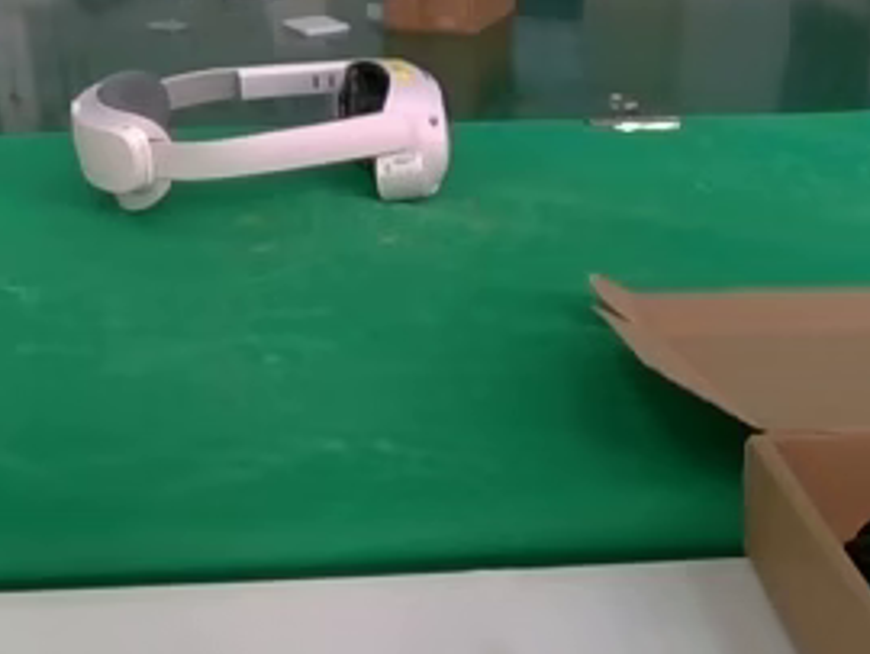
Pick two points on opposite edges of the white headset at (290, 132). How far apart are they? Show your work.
Real size: about 25.5 cm
Opposite edges: (76, 140), (446, 127)
Size in the image = sqrt((446 - 76)^2 + (140 - 127)^2) = 370 px
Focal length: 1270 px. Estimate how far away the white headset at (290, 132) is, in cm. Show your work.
Depth = focal length * real size / size in the image = 1270 * 25.5 / 370 = 87.5 cm
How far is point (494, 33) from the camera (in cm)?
419.3
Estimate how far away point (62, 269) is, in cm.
81.5
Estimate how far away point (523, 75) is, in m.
3.721
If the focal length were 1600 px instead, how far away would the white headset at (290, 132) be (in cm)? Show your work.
Depth = focal length * real size / size in the image = 1600 * 25.5 / 370 = 110.3 cm
